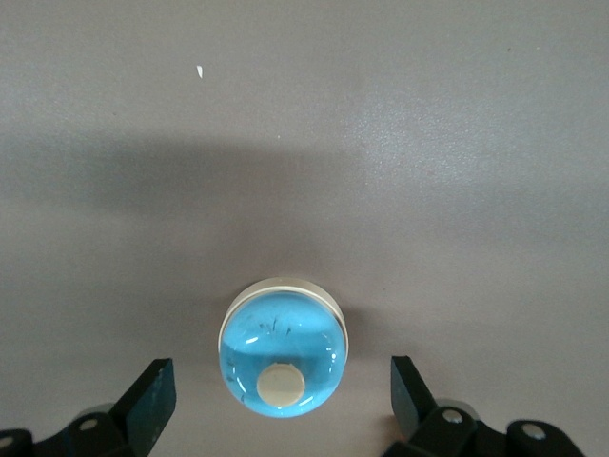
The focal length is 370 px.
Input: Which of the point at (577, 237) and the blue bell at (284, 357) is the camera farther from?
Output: point at (577, 237)
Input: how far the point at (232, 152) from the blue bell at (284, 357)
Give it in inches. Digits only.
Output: 3.7
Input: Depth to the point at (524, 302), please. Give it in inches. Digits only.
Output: 7.5
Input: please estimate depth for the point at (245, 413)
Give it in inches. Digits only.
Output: 7.8
